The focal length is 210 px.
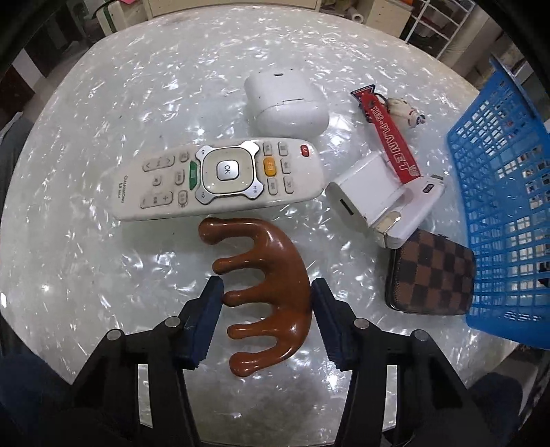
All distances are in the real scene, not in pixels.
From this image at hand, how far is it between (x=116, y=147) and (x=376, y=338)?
0.737ft

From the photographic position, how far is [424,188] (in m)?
0.13

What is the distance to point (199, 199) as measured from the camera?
107 mm

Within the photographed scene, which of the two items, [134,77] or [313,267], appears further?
[134,77]

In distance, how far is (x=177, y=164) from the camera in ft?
0.36

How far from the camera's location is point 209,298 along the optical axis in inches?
3.74

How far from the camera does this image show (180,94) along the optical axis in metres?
0.16

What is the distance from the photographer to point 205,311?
86 millimetres

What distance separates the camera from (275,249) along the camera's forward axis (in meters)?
0.12

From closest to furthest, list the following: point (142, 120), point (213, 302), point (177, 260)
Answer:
point (213, 302) < point (177, 260) < point (142, 120)

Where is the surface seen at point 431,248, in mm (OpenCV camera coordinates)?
(116, 14, 120)

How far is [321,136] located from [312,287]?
0.12m

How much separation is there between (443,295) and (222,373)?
0.550 feet

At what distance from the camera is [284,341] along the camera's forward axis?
10.2cm

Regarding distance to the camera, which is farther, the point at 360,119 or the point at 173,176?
the point at 360,119

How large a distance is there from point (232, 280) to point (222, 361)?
2.21 inches

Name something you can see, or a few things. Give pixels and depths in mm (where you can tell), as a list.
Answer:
- table (86, 171)
- remote (220, 179): 107 mm
- brown wooden comb (266, 285): 114 mm

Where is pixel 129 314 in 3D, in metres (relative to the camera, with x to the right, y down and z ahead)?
(-0.100, 0.060, 0.115)
